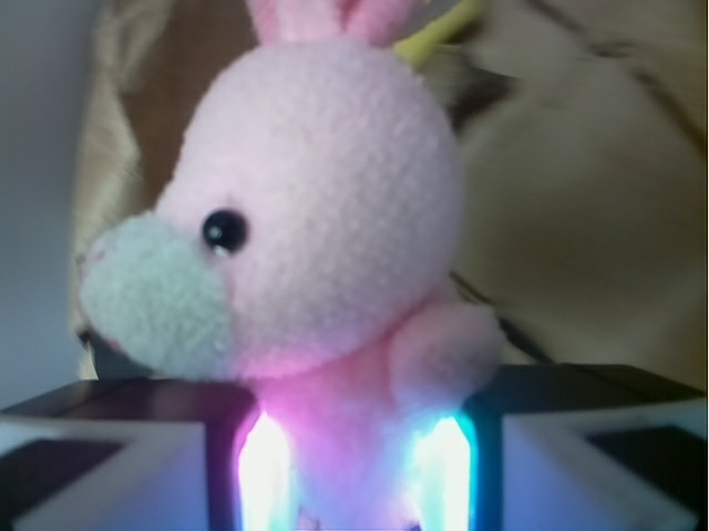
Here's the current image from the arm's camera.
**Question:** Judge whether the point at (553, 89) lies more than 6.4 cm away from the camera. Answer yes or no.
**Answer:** Yes

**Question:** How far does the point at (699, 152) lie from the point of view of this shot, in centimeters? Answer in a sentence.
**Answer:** From the viewpoint of this photo, the point at (699, 152) is 11.6 cm away.

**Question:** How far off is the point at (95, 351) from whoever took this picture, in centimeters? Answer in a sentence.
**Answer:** In camera coordinates, the point at (95, 351) has a depth of 9.6 cm.

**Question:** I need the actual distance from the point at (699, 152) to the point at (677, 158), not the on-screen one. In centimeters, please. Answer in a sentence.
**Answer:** From the point at (699, 152) to the point at (677, 158) it is 0.9 cm.

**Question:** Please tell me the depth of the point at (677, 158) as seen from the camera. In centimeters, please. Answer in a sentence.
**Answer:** The range from the camera to the point at (677, 158) is 12.0 cm.

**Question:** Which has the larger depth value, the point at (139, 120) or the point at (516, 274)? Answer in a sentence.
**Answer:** When the point at (139, 120) and the point at (516, 274) are compared by camera distance, the farther is the point at (516, 274).

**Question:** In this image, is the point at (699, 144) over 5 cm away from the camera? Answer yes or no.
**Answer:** Yes

